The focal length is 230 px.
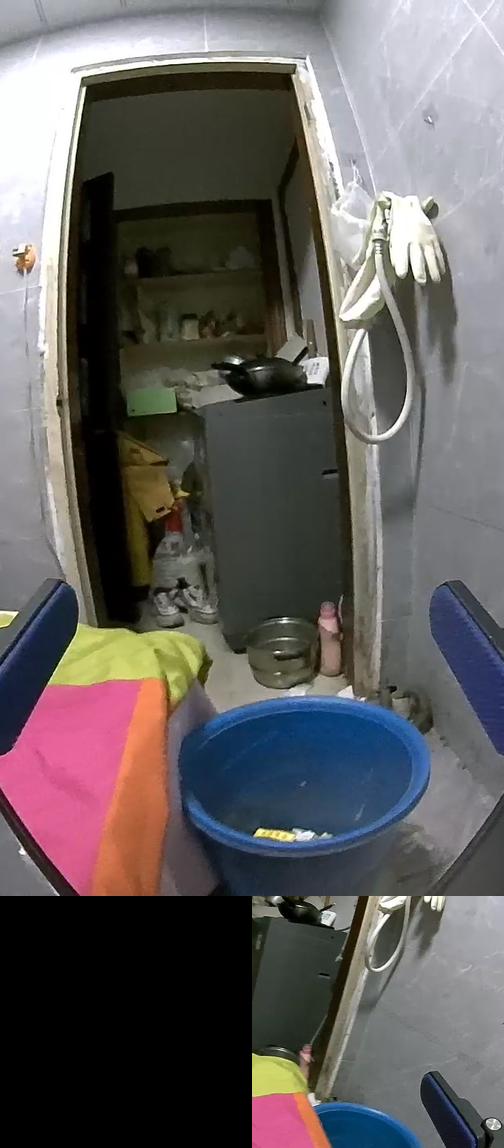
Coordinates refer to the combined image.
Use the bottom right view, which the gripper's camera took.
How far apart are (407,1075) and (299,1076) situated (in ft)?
1.883

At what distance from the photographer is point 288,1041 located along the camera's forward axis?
130.1 cm

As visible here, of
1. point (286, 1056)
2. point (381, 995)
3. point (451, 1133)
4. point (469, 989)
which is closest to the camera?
point (451, 1133)

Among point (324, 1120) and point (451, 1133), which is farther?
point (324, 1120)

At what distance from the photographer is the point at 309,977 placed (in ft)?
4.102

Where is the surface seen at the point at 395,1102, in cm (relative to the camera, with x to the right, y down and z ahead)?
(8.6, 33.4, 93.8)

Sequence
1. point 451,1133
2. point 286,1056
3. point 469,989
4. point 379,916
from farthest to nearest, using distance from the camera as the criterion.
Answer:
point 286,1056 → point 379,916 → point 469,989 → point 451,1133

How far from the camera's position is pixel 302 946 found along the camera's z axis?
1158 millimetres

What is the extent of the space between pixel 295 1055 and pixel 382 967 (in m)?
0.687

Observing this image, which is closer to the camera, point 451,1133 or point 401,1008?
point 451,1133

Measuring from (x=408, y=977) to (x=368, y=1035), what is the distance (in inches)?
13.38

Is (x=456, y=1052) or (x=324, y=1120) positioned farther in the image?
(x=456, y=1052)

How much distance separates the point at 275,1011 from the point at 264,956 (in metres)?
0.316

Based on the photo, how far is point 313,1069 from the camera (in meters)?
1.192

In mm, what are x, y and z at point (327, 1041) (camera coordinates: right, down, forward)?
(-244, 95, 1115)

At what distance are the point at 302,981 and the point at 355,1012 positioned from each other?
403 millimetres

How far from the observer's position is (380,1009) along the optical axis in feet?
3.498

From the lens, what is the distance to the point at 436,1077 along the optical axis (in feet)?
0.367

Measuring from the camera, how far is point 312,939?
1.178 meters

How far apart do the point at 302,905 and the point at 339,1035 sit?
862mm

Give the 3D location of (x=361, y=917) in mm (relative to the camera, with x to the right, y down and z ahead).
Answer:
(-55, -464, 974)

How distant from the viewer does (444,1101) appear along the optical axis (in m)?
0.096

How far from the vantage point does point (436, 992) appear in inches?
33.33
